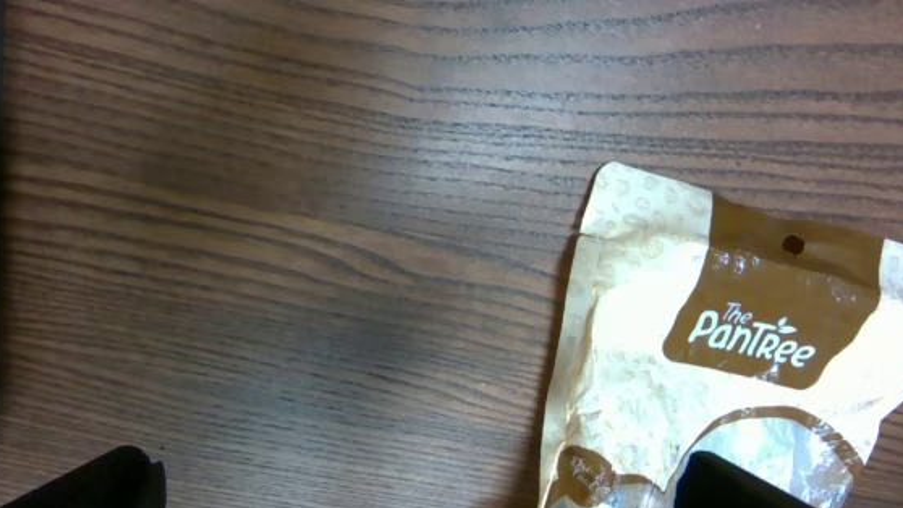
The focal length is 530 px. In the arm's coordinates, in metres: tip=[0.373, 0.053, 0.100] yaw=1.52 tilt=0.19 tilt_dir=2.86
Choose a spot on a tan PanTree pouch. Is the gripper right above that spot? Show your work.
Tan PanTree pouch: at (740, 355)
Where the gripper would land: (390, 306)
Error right in the picture ≈ 0.131 m
Error up in the picture ≈ -0.015 m
Picture right, in the arm's axes = (cos(yaw), sin(yaw)) = (cos(1.52), sin(1.52)) = (0.051, 0.999)
Picture up, in the arm's axes = (-sin(yaw), cos(yaw)) = (-0.999, 0.051)
Move = error right * picture right + error up * picture up = 0.131 * (0.051, 0.999) + (-0.015) * (-0.999, 0.051) = (0.022, 0.130) m
Goal = tip + move = (0.373, 0.053) + (0.022, 0.130) = (0.395, 0.183) m
Distance to move = sqrt(0.022^2 + 0.130^2) = 0.132 m
Lined up (within 0.02 m)? 0.132 >= 0.02, so no
